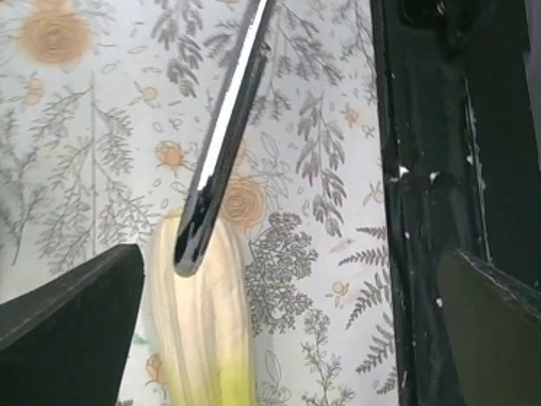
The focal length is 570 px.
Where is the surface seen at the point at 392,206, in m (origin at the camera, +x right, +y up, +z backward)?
(0.089, -0.003, -0.412)

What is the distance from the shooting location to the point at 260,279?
1.249ft

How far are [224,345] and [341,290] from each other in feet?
0.317

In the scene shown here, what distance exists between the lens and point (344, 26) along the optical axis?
440 millimetres

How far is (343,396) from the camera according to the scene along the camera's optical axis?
370 mm

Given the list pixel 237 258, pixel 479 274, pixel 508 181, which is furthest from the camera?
pixel 508 181

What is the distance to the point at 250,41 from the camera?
15.1cm

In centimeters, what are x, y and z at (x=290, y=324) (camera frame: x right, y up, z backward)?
(1.4, -8.0, -37.6)

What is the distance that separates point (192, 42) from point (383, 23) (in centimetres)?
15.3

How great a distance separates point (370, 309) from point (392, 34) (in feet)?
0.714

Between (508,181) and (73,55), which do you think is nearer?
(73,55)

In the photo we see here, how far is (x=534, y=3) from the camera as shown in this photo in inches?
18.89

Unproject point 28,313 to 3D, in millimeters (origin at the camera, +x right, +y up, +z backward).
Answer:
(-41, -19, -98)

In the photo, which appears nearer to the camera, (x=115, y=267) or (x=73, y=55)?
(x=115, y=267)

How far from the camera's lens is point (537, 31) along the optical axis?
473 millimetres

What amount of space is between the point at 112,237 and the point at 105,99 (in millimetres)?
97

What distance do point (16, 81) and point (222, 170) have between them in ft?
0.964

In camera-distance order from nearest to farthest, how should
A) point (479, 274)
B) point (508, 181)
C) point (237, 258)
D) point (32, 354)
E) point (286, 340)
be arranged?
point (32, 354) → point (479, 274) → point (237, 258) → point (286, 340) → point (508, 181)

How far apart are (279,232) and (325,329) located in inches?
2.83

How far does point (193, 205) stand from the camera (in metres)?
0.150

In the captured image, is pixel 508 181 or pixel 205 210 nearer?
pixel 205 210

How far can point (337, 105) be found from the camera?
0.422 m

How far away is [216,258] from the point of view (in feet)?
1.095
